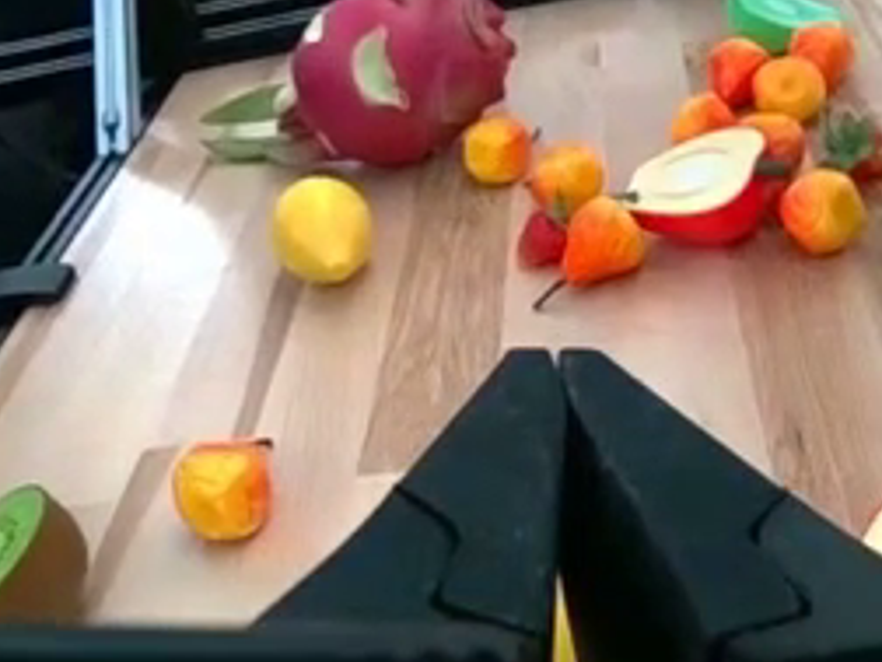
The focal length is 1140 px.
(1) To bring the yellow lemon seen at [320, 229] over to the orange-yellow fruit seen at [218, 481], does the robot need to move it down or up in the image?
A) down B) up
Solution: A) down
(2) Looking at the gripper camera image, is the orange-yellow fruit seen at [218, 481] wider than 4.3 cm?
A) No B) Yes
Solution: A) No
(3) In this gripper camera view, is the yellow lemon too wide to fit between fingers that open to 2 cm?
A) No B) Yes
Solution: B) Yes
